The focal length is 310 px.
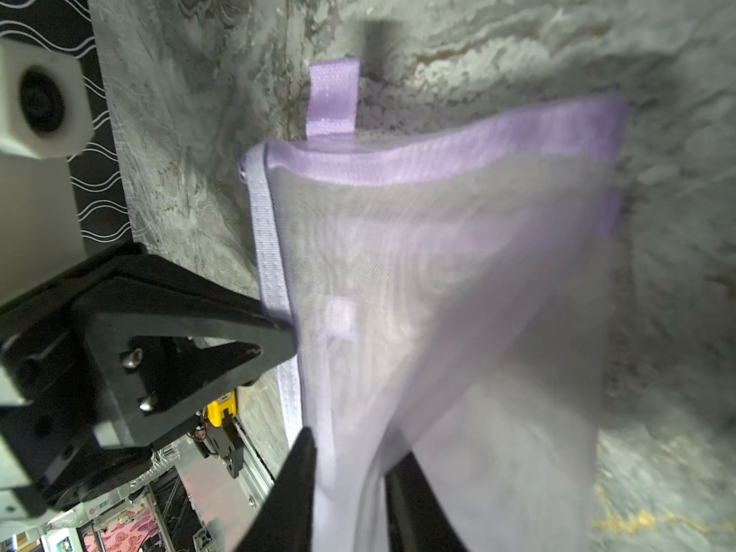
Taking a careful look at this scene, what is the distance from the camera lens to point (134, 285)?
0.118 metres

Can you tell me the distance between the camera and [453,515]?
0.420 ft

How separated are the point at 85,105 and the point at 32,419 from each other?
10.7 cm

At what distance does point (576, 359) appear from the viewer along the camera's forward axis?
0.088 metres

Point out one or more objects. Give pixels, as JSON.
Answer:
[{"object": "mesh", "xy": [425, 286]}]

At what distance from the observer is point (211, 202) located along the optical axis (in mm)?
226

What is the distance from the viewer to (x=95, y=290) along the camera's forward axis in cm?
11.0

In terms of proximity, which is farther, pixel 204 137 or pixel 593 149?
pixel 204 137

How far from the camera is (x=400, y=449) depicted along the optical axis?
0.081 meters

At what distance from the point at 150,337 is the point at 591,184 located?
156 mm

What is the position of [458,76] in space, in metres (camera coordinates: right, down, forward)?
(0.026, -0.055, 0.091)

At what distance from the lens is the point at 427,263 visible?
10.4cm

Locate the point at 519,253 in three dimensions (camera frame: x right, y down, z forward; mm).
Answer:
(42, -6, 88)

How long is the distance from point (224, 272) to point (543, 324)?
0.741ft

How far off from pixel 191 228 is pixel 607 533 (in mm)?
308

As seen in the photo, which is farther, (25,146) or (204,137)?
(204,137)

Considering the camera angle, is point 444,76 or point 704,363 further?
point 444,76

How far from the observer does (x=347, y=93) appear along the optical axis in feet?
0.369
